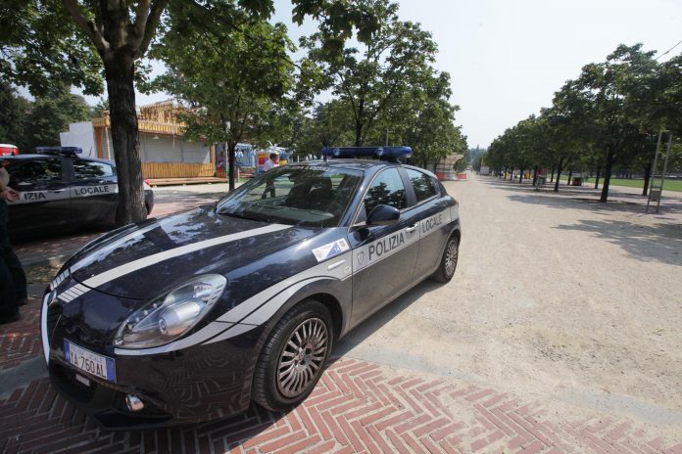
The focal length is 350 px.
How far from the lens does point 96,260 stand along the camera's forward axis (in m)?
2.36

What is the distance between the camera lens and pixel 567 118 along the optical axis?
19547 millimetres

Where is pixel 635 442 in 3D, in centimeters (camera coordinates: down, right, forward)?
(140, 190, 227)

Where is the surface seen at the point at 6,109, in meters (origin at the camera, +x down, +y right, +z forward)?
(-14.52, -41.16, 43.28)

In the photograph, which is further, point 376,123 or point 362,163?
point 376,123

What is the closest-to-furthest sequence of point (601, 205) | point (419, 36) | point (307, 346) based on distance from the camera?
1. point (307, 346)
2. point (419, 36)
3. point (601, 205)

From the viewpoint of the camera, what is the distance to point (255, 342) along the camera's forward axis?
78.0 inches

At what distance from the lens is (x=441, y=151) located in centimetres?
2842

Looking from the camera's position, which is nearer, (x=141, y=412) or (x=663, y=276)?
(x=141, y=412)

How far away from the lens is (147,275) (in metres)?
2.05

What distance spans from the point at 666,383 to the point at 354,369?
8.45 feet

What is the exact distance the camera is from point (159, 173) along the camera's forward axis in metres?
21.0

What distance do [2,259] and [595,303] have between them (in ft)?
21.8

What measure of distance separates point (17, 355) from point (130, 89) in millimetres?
3294

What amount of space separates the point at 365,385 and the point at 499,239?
21.7 feet

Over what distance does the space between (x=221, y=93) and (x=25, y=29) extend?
578cm

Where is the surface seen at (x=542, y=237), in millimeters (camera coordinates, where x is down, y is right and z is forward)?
(253, 4949, 8648)

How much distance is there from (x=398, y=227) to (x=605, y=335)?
2.47 metres

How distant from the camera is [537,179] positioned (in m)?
34.5

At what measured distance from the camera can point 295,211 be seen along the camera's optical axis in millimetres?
3029

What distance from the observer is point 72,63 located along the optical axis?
781cm

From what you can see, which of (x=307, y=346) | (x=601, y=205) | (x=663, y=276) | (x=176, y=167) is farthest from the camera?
(x=176, y=167)

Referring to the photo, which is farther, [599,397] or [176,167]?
[176,167]
